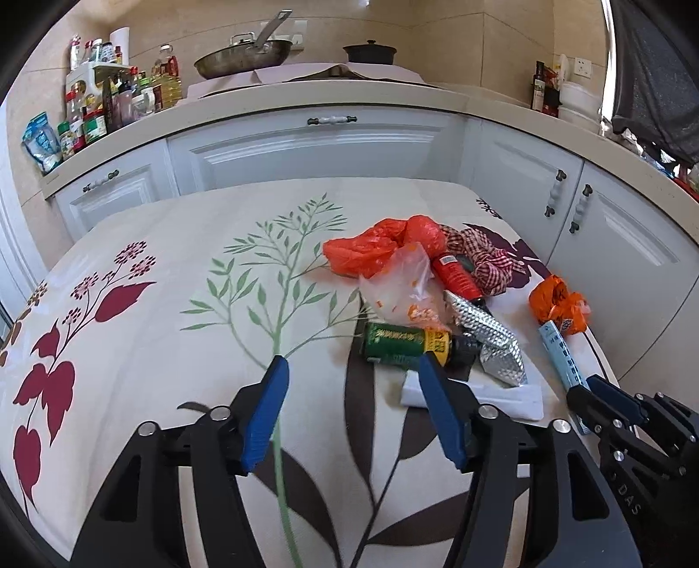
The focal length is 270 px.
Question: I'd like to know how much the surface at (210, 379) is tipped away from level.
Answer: About 0 degrees.

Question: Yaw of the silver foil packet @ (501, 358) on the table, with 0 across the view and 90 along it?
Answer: About 52 degrees.

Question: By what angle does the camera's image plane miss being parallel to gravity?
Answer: About 41 degrees.

